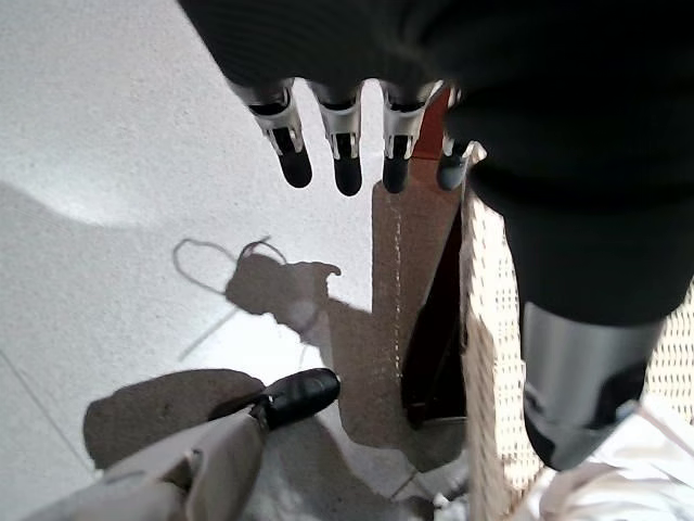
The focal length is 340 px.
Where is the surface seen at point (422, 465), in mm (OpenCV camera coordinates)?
(114, 310, 567)

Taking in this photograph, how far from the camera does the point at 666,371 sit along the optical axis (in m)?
0.278

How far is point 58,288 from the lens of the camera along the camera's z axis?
1.588ft

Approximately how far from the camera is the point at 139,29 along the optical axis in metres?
0.575

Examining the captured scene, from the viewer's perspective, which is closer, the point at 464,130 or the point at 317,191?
the point at 464,130

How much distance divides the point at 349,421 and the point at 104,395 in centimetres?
35.6

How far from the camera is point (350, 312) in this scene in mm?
585

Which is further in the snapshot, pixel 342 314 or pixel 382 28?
pixel 342 314

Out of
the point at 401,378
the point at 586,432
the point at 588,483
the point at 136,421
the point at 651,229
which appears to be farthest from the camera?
the point at 401,378

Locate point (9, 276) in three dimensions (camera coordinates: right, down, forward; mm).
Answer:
(-483, -4, 472)

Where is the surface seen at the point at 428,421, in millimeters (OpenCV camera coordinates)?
(113, 216, 516)

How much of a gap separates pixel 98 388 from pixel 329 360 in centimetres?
32.7

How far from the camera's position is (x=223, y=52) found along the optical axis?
0.076m

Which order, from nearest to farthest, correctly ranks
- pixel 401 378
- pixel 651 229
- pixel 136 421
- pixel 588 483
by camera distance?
pixel 651 229
pixel 588 483
pixel 136 421
pixel 401 378

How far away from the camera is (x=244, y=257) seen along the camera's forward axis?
1.827 feet

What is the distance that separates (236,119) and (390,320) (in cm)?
44.2

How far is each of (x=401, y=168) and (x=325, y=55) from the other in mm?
113

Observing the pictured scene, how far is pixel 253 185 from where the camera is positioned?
0.582 meters

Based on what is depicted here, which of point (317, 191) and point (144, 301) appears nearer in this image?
point (144, 301)

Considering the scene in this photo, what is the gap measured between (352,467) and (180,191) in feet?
1.710

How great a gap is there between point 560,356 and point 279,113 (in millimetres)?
117

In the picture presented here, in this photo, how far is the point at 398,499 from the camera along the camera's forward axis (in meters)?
0.548

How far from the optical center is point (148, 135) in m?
0.552
